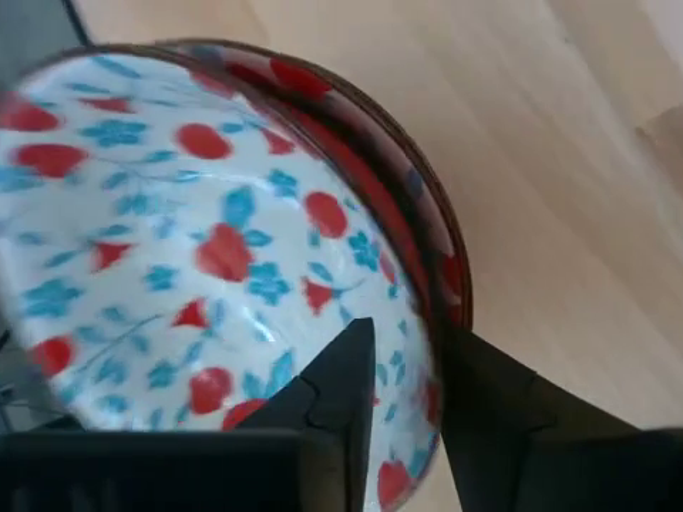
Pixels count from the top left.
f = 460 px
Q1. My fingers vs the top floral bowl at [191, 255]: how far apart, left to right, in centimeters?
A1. left by 6.4

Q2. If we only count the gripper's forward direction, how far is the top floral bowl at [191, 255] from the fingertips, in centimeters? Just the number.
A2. 3.8

